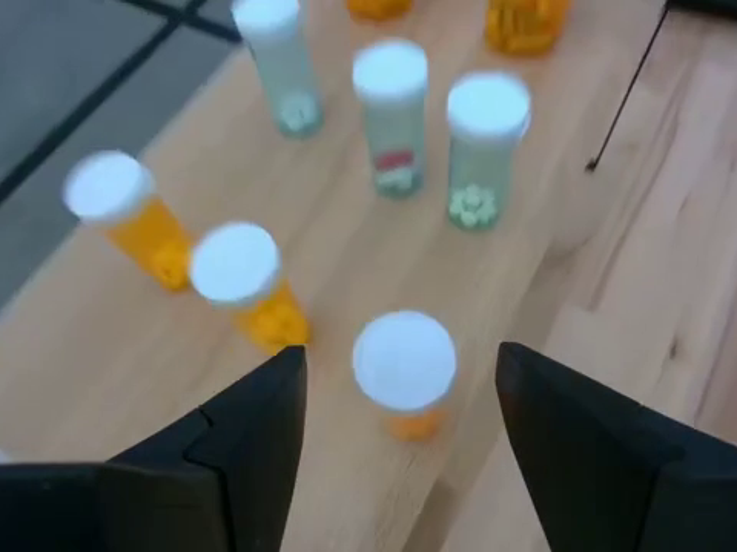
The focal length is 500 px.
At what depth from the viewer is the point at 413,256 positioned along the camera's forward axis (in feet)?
0.690

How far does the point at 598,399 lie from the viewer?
0.077 m

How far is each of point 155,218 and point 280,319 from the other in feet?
0.194

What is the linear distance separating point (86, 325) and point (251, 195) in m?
0.091

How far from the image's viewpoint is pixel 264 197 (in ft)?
0.758

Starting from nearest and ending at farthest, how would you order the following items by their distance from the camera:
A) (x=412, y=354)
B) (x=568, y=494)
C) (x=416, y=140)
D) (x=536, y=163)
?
(x=568, y=494)
(x=412, y=354)
(x=416, y=140)
(x=536, y=163)

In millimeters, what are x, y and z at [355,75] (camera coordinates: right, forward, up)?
(-5, 176, 71)

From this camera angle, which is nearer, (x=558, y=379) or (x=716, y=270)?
(x=558, y=379)

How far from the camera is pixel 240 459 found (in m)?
0.064

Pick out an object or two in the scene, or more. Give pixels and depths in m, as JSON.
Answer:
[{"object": "small orange bottle", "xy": [404, 373], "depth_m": 0.127}]

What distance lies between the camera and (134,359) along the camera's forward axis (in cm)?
20.0

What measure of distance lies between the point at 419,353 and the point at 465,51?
0.194 m

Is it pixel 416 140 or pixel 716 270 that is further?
pixel 716 270

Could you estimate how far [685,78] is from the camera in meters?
0.432

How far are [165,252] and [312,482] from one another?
0.104 meters

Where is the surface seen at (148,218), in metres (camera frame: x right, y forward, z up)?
(-0.078, 0.173, 0.020)

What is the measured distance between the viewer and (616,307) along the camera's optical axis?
34.5 cm

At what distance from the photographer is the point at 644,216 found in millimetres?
376
